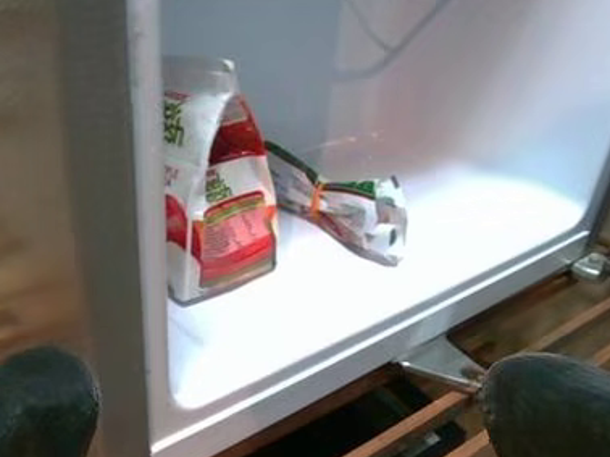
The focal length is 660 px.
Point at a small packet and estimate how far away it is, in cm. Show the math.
Position in the image: (220, 192)
Endpoints: (216, 60), (222, 290)
Apparent span = √((222 - 216)² + (290 - 60)²) = 230 px
Actual span ≈ 11.8 cm
Depth = focal length × actual span / apparent span = 660 × 11.8 / 230 = 33.9 cm
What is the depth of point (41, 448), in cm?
8.0
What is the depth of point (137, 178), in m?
0.213
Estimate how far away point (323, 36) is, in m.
0.494
